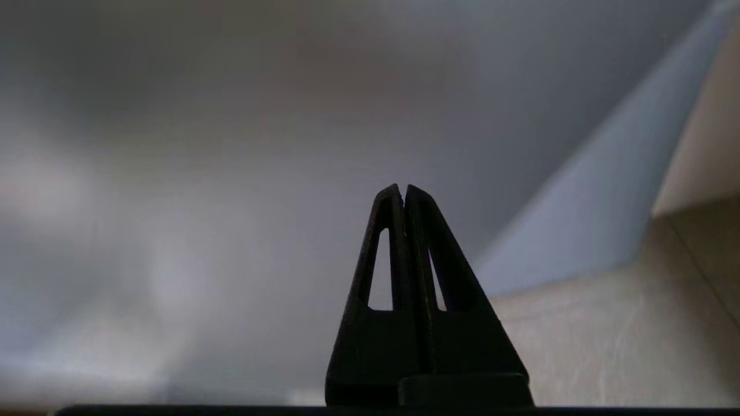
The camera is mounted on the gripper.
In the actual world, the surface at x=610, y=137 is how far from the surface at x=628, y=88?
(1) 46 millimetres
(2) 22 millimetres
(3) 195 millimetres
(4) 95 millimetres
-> 4
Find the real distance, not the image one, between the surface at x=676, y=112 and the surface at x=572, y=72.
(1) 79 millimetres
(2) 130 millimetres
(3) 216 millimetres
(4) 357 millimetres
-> 3
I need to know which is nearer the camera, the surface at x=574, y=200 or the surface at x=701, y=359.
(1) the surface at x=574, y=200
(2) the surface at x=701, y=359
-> 1
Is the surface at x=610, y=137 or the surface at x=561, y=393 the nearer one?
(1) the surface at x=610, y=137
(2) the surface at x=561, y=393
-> 1
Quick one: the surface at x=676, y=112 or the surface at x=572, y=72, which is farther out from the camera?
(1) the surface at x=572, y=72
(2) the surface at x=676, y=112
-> 2
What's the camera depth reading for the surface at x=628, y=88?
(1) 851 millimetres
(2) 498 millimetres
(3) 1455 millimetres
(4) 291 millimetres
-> 2
